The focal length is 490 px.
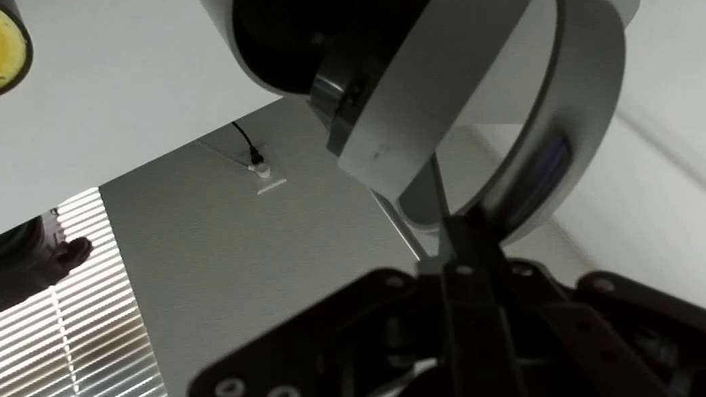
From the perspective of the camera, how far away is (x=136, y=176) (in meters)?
1.134

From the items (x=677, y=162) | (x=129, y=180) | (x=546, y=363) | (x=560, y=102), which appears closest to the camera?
(x=546, y=363)

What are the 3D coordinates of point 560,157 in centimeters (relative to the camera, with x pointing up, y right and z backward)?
(1.2, 6.3, -14.6)

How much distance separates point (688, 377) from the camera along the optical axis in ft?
0.329

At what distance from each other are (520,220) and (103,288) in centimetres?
110.3

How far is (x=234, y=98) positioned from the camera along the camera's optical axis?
62.6cm

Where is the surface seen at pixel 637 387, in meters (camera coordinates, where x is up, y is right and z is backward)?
(-0.030, 0.045, -0.076)

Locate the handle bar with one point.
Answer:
[589,83]

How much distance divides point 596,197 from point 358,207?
0.475 m

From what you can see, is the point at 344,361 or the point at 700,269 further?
the point at 700,269

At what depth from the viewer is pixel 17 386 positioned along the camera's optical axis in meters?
1.010

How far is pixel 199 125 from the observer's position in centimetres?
63.0

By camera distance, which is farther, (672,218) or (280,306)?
(280,306)

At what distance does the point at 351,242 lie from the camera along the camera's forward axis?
1.046m

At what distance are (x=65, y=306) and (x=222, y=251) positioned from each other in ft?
1.122

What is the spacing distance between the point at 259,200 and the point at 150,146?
1.584 feet

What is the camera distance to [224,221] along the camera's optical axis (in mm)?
1081

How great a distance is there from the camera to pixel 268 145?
114.0 centimetres
